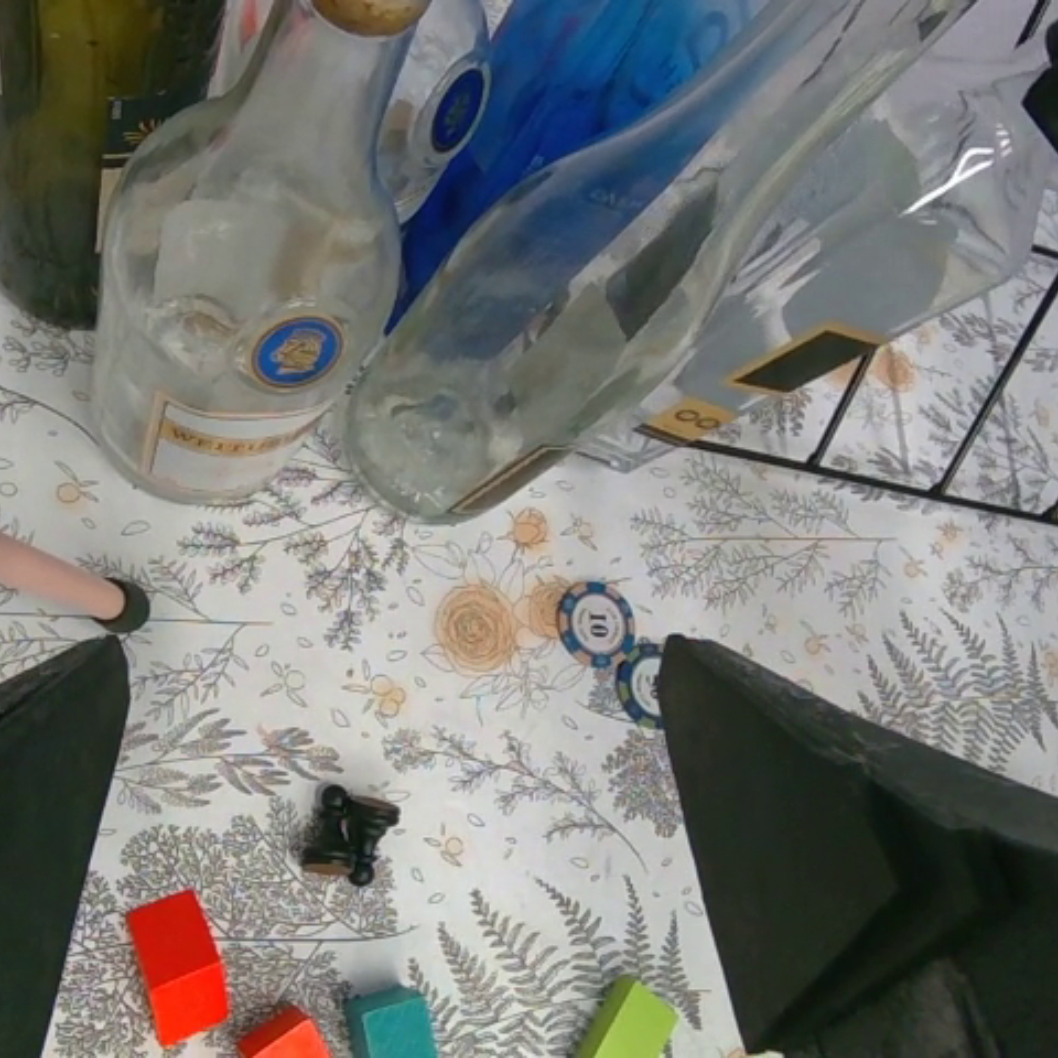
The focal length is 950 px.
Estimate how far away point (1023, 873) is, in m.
0.065
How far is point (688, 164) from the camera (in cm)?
23.2
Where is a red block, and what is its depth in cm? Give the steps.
Position in the image: (179, 959)
Edges: (144, 977), (218, 957)
Size in the image = √((218 - 144)² + (977 - 957)²) = 77 px
Real size ≈ 2.5 cm
Distance = focal length · real size / size in the image = 950 · 2.5 / 77 = 30.8 cm
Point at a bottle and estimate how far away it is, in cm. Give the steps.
Position in the image: (250, 252)
Edges: (111, 229), (398, 261)
Size in the image = √((398 - 111)² + (261 - 229)²) = 289 px
Real size ≈ 8.0 cm
Distance = focal length · real size / size in the image = 950 · 8.0 / 289 = 26.3 cm
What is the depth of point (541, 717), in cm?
41.8
